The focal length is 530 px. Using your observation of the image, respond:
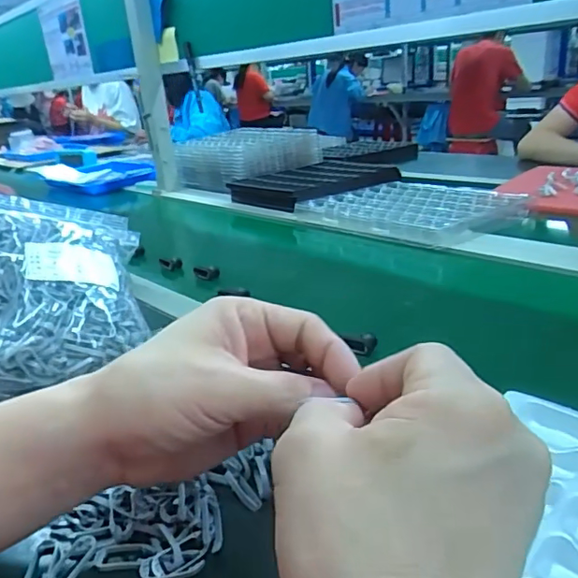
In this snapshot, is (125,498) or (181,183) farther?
(181,183)

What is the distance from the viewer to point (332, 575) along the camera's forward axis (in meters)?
0.140

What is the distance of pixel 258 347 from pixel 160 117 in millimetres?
1010

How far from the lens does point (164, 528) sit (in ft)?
0.913

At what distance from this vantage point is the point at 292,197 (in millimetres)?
902

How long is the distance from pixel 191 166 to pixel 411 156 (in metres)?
0.560

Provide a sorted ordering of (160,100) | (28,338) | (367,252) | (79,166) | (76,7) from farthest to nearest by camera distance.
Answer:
(79,166) > (76,7) > (160,100) > (367,252) > (28,338)

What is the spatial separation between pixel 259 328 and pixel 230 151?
918 millimetres

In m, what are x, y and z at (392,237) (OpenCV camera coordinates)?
(0.144, -0.072, 0.732)

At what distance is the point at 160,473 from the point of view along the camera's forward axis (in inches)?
9.89

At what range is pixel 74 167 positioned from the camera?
1.522 metres

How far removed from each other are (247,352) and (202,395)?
0.041 m

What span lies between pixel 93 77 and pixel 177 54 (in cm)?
42.9

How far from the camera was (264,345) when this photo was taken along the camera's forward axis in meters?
0.268

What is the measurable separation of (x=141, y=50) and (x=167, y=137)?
0.593 ft

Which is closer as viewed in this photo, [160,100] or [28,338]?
[28,338]

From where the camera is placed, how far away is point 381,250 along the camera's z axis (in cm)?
75.1

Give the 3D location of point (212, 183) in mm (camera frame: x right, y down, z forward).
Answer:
(-171, -236, 1181)

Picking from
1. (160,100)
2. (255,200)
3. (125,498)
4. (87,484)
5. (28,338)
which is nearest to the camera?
(87,484)

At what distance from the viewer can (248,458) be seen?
322 millimetres

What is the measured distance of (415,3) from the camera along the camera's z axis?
0.661 m

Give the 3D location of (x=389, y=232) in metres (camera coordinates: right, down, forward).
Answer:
(0.140, -0.079, 0.733)

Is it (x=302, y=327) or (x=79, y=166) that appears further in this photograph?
(x=79, y=166)
